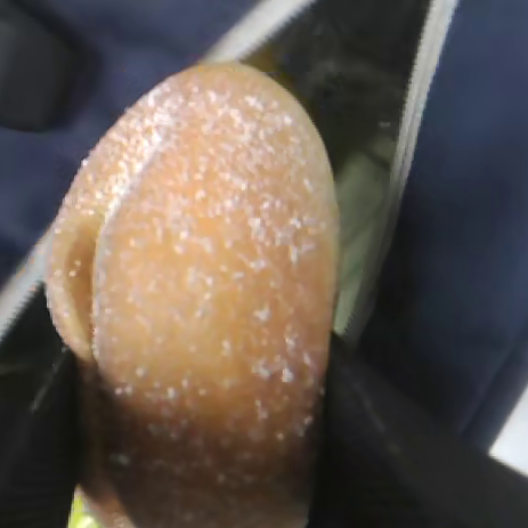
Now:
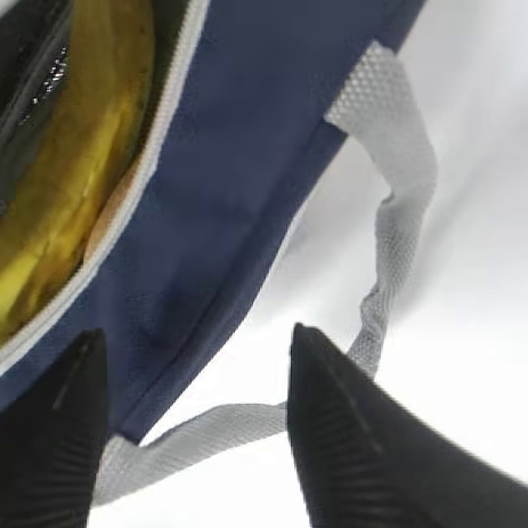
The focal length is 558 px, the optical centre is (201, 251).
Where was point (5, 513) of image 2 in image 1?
on the gripper
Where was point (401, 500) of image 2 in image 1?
on the gripper
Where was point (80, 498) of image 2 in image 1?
on the gripper
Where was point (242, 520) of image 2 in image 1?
out of view
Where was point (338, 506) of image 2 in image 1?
on the gripper
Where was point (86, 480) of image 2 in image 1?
on the gripper
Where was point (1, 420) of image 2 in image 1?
on the gripper
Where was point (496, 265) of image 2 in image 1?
out of view
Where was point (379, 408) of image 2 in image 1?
on the gripper
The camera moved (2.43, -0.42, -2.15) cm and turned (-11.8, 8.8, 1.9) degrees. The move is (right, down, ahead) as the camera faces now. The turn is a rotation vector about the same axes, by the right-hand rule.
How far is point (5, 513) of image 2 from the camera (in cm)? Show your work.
In image 1: it moves with the camera, so can't triangulate
Depth by eye: about 6.1 cm
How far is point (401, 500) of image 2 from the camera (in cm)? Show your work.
In image 1: it moves with the camera, so can't triangulate
Depth by eye: about 6.4 cm
